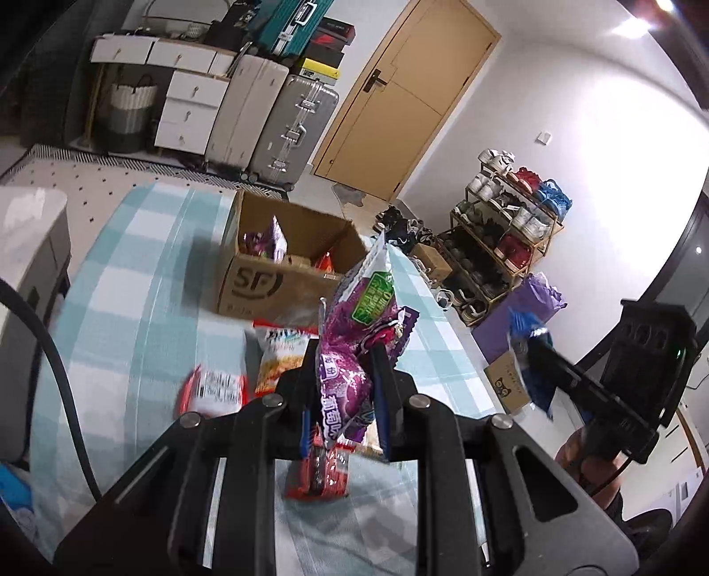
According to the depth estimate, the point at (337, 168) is 2225 mm from the camera.
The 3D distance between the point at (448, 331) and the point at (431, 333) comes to 66 mm.
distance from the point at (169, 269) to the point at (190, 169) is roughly 1397 mm
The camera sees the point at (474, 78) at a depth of 1840 mm.
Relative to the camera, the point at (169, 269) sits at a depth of 319 mm.
